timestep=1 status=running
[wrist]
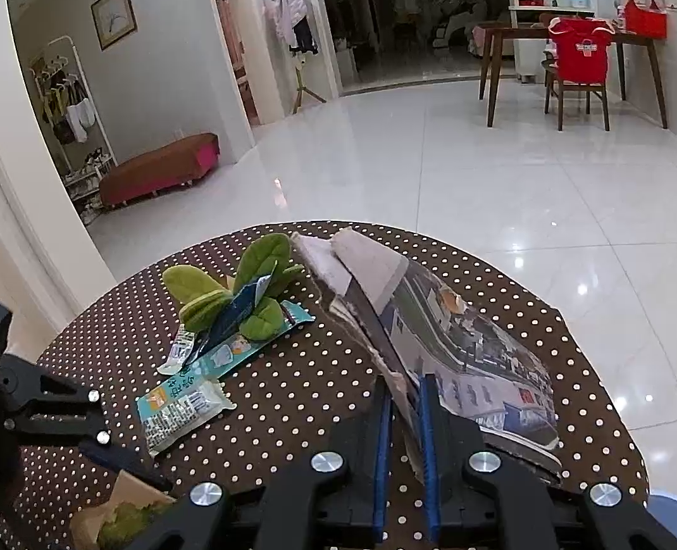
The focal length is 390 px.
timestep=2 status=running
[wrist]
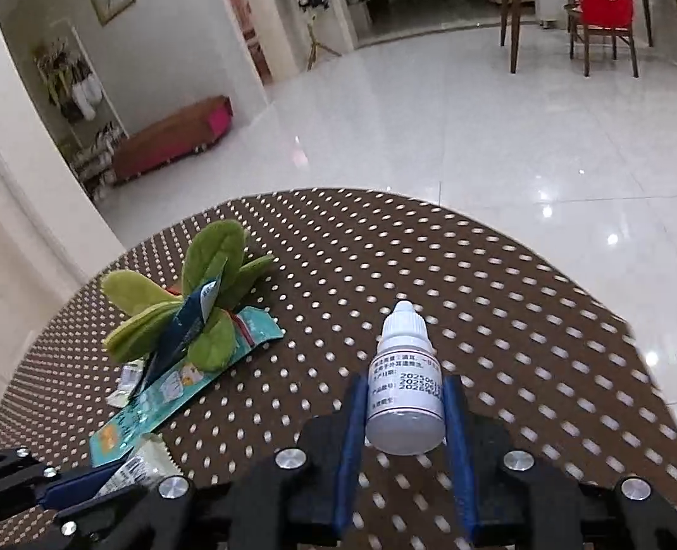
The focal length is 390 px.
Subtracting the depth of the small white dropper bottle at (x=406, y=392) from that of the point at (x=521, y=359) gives 0.04 meters.
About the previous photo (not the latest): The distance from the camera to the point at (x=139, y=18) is 2.38 meters.
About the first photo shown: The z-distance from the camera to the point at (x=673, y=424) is 0.65 meters.
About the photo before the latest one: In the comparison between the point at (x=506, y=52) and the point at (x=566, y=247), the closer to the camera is the point at (x=566, y=247).
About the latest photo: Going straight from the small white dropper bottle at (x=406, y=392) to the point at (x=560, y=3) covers 4.01 meters.
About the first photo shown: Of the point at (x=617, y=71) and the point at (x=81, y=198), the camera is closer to the point at (x=617, y=71).
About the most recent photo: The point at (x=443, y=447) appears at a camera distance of 0.13 meters.
